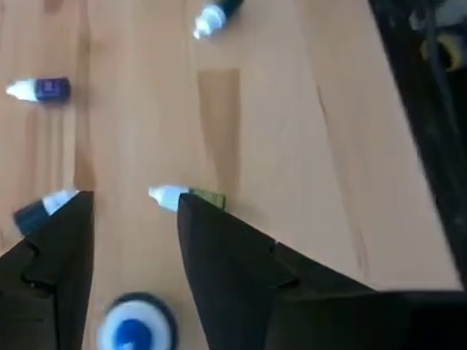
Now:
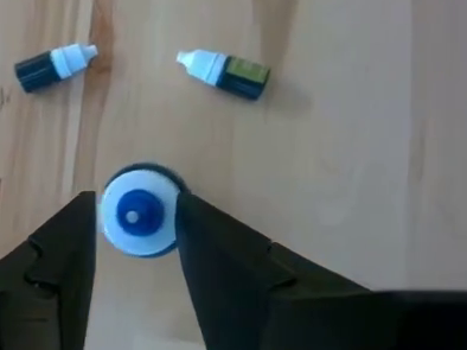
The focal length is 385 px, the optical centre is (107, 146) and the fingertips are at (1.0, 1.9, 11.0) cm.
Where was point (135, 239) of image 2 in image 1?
out of view
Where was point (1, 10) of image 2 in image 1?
out of view
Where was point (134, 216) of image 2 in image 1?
[129, 347]
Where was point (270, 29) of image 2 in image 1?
[222, 158]
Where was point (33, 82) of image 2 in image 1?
[29, 226]
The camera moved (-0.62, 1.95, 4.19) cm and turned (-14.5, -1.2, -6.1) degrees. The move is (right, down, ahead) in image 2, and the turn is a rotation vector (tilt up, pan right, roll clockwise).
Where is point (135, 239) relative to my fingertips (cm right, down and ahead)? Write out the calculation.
In image 1: out of view, so can't triangulate
Estimated depth ≈ 11.2 cm
Right of the camera = (x - centre x) * depth / focal length = (135 - 107) * 11.2 / 385 = 0.8 cm
Down from the camera = (y - centre y) * depth / focal length = (239 - 146) * 11.2 / 385 = 2.7 cm
Offset = (right, down, depth) - fingertips = (0.8, 2.7, 11.2) - (1.0, 1.9, 11.0) = (-0.2, 0.8, 0.2) cm
Between the fingers? yes
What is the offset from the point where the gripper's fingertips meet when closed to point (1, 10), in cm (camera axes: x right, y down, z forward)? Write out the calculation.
In image 1: out of view, so can't triangulate
Estimated depth ≈ 25.0 cm
Right of the camera = (x - centre x) * depth / focal length = (1 - 107) * 25.0 / 385 = -6.9 cm
Down from the camera = (y - centre y) * depth / focal length = (10 - 146) * 25.0 / 385 = -8.8 cm
Offset = (right, down, depth) - fingertips = (-6.9, -8.8, 25.0) - (1.0, 1.9, 11.0) = (-7.9, -10.7, 14.0) cm
Between the fingers? no
